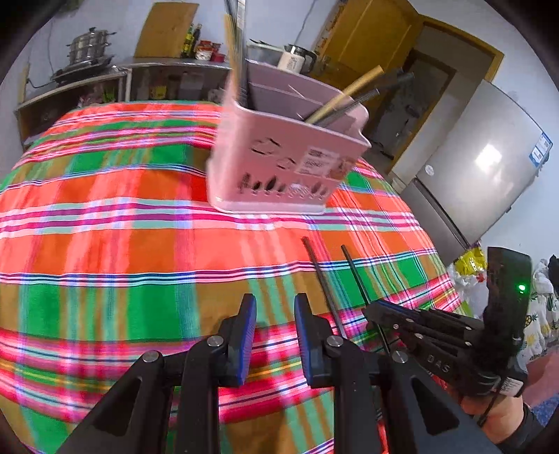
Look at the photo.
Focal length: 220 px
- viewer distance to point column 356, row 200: 0.320 m
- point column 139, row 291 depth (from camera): 0.135 m
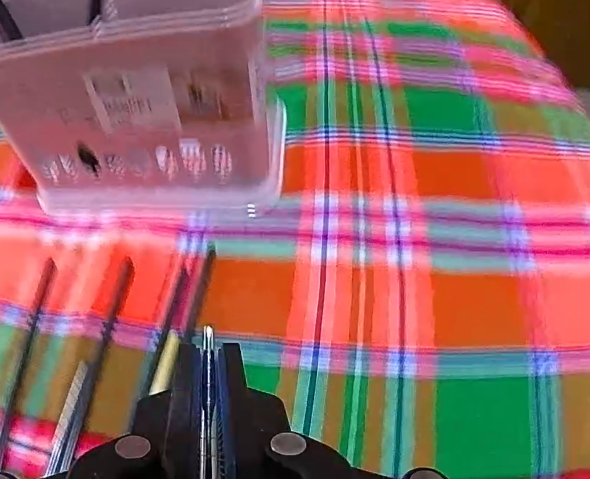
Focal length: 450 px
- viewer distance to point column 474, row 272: 0.200 m
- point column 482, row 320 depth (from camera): 0.185 m
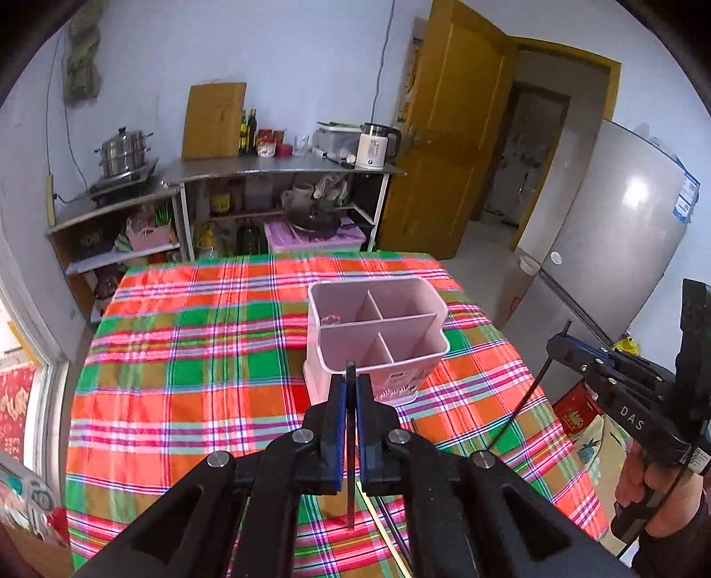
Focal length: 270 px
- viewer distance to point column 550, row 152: 1.902 m
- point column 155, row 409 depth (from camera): 0.269 m
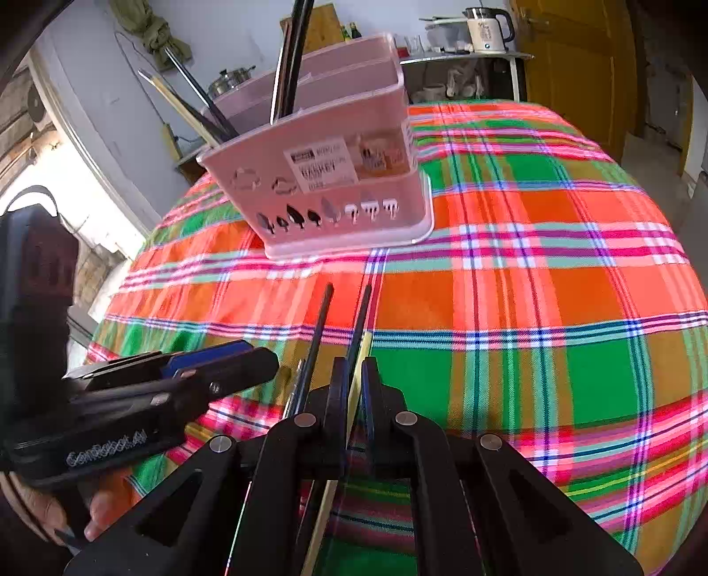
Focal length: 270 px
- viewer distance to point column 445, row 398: 0.122 m
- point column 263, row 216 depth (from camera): 0.197 m
